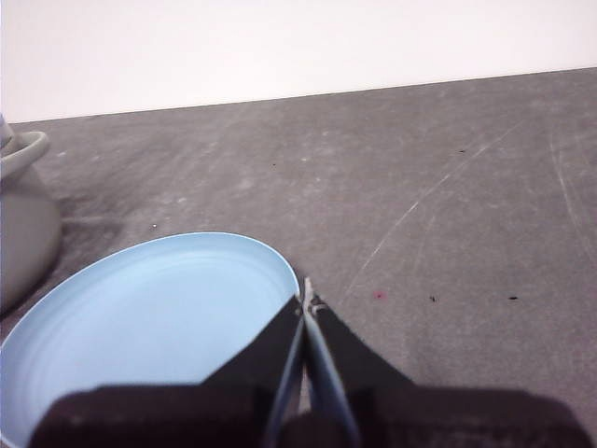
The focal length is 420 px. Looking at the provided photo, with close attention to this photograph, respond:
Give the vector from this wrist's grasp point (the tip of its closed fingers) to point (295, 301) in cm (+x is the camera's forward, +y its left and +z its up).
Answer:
(-1.4, 0.3, 0.4)

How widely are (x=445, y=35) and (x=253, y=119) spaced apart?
0.34 metres

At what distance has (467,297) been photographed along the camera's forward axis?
29.4cm

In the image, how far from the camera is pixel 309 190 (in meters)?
0.46

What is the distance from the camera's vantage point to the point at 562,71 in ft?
2.25

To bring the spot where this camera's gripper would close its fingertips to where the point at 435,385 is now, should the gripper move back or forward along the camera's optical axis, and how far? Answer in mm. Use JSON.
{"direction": "forward", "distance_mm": 107}

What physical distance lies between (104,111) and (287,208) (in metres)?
0.60

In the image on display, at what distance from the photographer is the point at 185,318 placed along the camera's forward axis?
30.9 cm

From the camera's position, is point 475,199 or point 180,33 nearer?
point 475,199

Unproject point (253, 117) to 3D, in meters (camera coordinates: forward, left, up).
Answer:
(0.703, 0.088, 0.177)

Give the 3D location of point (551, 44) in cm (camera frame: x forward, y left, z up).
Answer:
(67.0, -39.0, 28.4)

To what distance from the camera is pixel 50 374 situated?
0.912 feet

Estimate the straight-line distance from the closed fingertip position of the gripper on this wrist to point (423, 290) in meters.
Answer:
0.19

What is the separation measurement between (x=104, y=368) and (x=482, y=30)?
69.9cm

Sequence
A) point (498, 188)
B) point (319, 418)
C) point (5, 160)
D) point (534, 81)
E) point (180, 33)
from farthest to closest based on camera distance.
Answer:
1. point (180, 33)
2. point (534, 81)
3. point (498, 188)
4. point (5, 160)
5. point (319, 418)

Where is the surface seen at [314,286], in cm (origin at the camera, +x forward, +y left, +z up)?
(32.7, -0.7, -4.9)

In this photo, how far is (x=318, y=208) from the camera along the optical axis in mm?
425

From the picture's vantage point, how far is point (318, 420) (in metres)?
0.07

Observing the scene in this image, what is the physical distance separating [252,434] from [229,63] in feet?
2.57

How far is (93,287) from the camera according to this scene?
0.34 m

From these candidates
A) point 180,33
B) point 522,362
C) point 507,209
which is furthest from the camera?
point 180,33

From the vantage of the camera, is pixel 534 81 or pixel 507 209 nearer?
pixel 507 209

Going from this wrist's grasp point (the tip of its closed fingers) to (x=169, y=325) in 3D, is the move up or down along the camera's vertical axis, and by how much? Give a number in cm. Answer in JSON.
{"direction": "down", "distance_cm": 4.8}

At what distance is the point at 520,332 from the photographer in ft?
0.87

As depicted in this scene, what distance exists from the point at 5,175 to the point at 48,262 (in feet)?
0.31

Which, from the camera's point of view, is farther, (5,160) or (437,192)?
(437,192)

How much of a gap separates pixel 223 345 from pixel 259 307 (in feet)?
0.13
